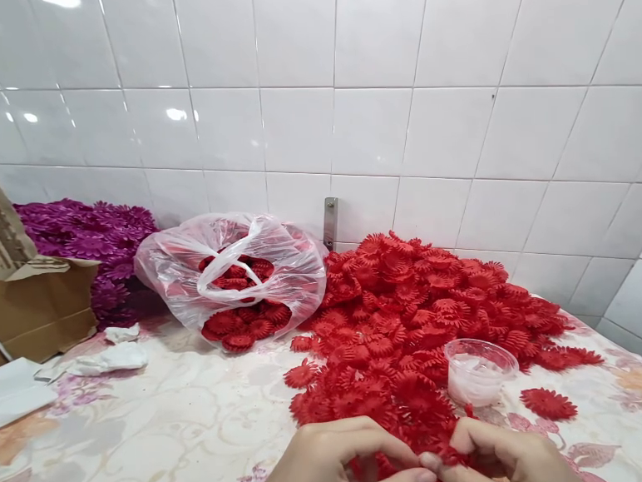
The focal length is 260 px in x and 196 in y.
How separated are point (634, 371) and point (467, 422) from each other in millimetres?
341

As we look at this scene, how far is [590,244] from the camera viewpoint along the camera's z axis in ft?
1.74

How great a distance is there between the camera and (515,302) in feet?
1.24

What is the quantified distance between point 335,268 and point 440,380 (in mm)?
280

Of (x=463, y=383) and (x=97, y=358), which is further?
(x=97, y=358)

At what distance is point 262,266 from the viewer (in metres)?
0.50

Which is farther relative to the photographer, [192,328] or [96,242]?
[96,242]

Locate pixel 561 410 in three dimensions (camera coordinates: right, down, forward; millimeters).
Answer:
(250, 232, 223)

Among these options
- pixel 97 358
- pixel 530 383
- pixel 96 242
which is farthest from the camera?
pixel 96 242

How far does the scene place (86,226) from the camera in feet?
1.65

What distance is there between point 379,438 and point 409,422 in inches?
4.03

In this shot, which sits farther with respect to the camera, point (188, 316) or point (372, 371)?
point (188, 316)

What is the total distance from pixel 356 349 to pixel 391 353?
4.6cm

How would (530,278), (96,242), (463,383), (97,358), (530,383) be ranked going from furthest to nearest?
(530,278)
(96,242)
(97,358)
(530,383)
(463,383)

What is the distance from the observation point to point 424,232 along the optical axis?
598 mm

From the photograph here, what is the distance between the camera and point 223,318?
38.5cm

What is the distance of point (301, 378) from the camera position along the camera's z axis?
0.28 m

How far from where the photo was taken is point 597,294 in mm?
562

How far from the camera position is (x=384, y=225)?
608 mm

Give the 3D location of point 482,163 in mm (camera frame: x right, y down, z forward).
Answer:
(323, -203, 523)

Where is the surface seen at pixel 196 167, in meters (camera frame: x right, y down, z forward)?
(-0.280, -0.220, 0.673)

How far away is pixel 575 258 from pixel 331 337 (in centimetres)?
61.7

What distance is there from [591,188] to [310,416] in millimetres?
712
